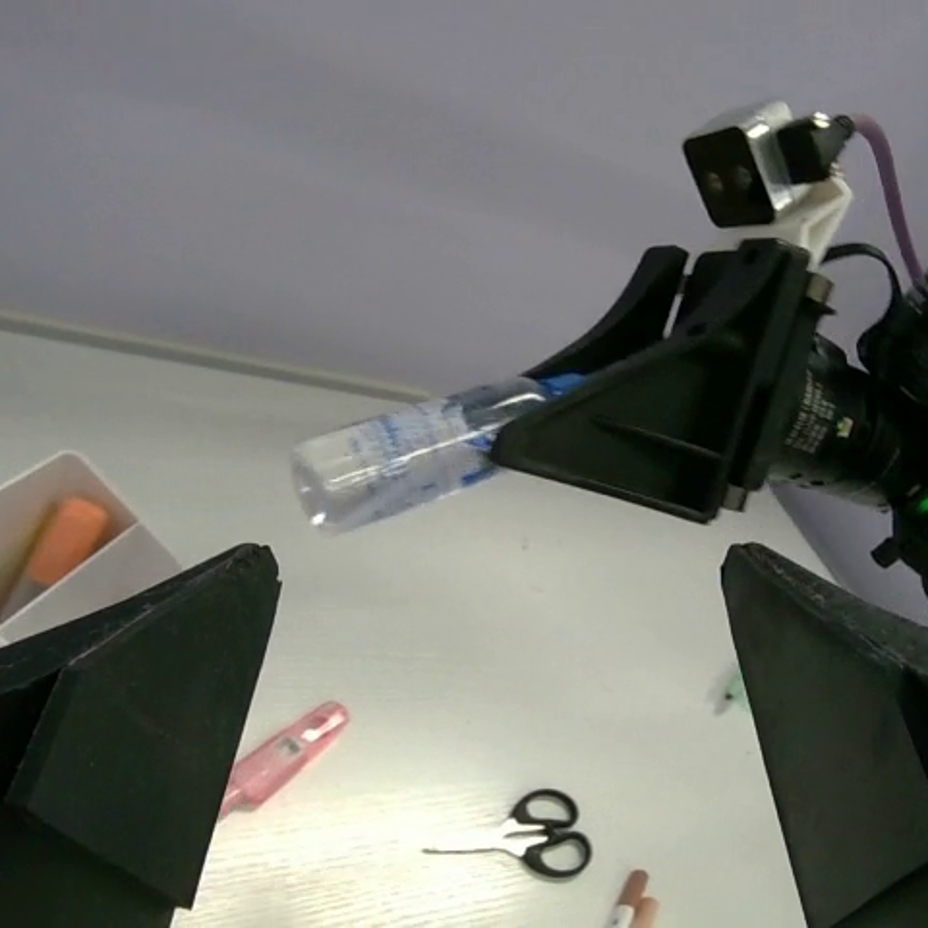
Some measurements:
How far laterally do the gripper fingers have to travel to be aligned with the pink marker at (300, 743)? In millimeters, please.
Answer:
133 millimeters to the left
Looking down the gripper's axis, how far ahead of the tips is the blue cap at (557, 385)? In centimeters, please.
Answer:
10.4 centimeters
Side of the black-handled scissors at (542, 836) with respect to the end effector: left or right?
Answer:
Right
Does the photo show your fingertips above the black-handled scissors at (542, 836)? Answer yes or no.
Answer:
Yes
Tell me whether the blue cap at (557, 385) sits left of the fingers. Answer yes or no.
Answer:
No
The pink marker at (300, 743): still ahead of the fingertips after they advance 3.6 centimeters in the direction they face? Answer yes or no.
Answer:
Yes
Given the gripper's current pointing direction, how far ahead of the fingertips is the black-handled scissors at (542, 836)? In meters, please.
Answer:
0.048 meters
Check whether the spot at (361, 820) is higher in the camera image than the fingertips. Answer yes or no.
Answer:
No
